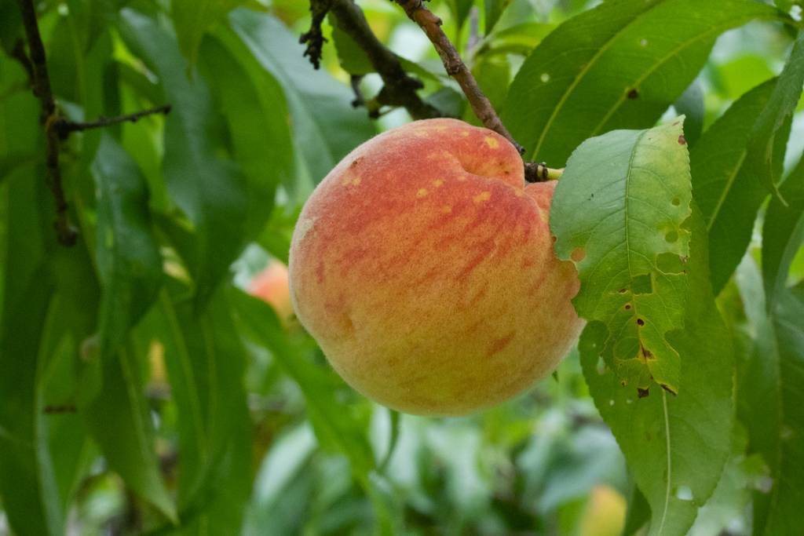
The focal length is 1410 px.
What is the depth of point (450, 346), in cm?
34.0
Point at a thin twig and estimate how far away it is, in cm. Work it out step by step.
Location: (105, 122)
Endpoints: (56, 129), (169, 109)
Apparent size = sqrt((169 - 56)**2 + (129 - 109)**2) = 115 px
Actual size ~ 3.5 cm
Depth = focal length * actual size / apparent size = 1410 * 3.5 / 115 = 42.9 cm
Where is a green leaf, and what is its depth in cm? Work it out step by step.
Location: (195, 158)
Endpoints: (154, 21), (226, 271)
Apparent size = sqrt((226 - 154)**2 + (271 - 21)**2) = 260 px
Actual size ~ 8.5 cm
Depth = focal length * actual size / apparent size = 1410 * 8.5 / 260 = 46.1 cm
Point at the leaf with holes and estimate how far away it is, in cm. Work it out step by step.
Location: (630, 244)
Endpoints: (620, 131), (641, 389)
Apparent size = sqrt((641 - 620)**2 + (389 - 131)**2) = 259 px
Actual size ~ 6.1 cm
Depth = focal length * actual size / apparent size = 1410 * 6.1 / 259 = 33.2 cm
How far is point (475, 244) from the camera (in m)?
0.338
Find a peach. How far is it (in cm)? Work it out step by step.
Location: (434, 271)
Endpoints: (367, 143), (502, 399)
Apparent size = sqrt((502 - 367)**2 + (399 - 143)**2) = 289 px
Actual size ~ 7.1 cm
Depth = focal length * actual size / apparent size = 1410 * 7.1 / 289 = 34.6 cm
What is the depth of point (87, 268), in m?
0.478
